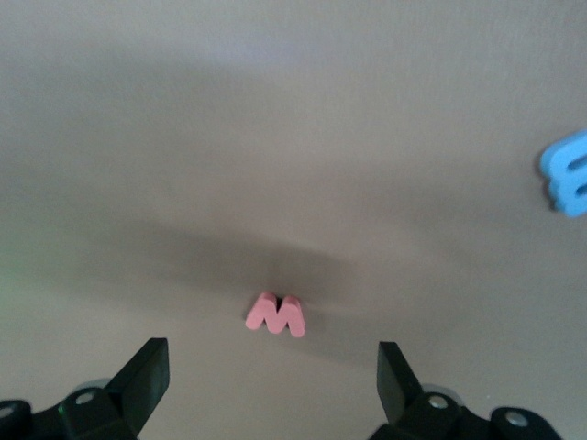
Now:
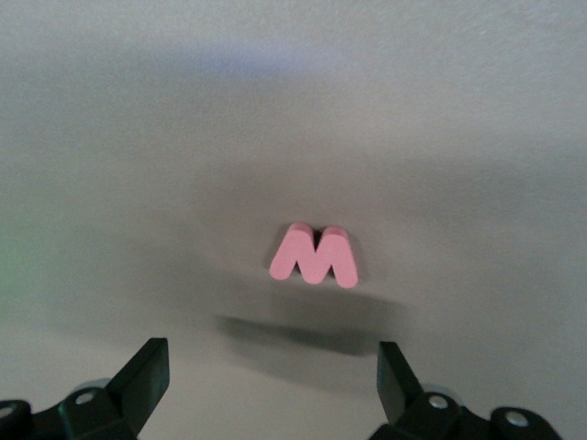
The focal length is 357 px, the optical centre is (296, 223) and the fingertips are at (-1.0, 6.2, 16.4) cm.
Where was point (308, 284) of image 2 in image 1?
[272, 333]
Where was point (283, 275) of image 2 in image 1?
[255, 326]
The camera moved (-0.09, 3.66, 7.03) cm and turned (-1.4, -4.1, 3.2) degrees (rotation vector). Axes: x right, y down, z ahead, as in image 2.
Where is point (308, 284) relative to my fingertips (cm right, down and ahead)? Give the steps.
In image 1: (272, 333)
Lens distortion: small
Corrected for the turn = (272, 333) rotated by (1.4, 4.1, -3.2) degrees = (304, 324)
Disparity in y = 324 - 284 = 40 px
Pixels from centre = 324 - 223 = 101 px
Depth = (focal length · move down - pixels from centre · move ahead) / disparity = (357 · 3.66 - 101 · 7.03) / 40 = (1306.62 - 710.03) / 40 = 596.59 / 40 = 14.9 cm
Right of the camera = (x - centre x) · depth / focal length = (308 - 296) · 14.9 / 357 = 0.5 cm
Down from the camera = (y - centre y) · depth / focal length = (284 - 223) · 14.9 / 357 = 2.5 cm
From the fingertips = (right, down, depth) - fingertips = (0.5, 2.5, 14.9) - (-1.0, 6.2, 16.4) = (1.5, -3.7, -1.5) cm
Between the fingers? no
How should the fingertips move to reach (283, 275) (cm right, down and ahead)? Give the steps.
In image 1: (255, 326)
Lens distortion: small
Corrected for the turn = (255, 326) rotated by (1.4, 4.1, -3.2) degrees = (286, 318)
Disparity in y = 318 - 275 = 43 px
Pixels from centre = 318 - 223 = 95 px
Depth = (focal length · move down - pixels from centre · move ahead) / disparity = (357 · 3.66 - 95 · 7.03) / 43 = (1306.62 - 667.85) / 43 = 638.77 / 43 = 14.9 cm
Right of the camera = (x - centre x) · depth / focal length = (283 - 296) · 14.9 / 357 = -0.5 cm
Down from the camera = (y - centre y) · depth / focal length = (275 - 223) · 14.9 / 357 = 2.2 cm
From the fingertips = (right, down, depth) - fingertips = (-0.5, 2.2, 14.9) - (-1.0, 6.2, 16.4) = (0.5, -4.0, -1.5) cm
Between the fingers? no
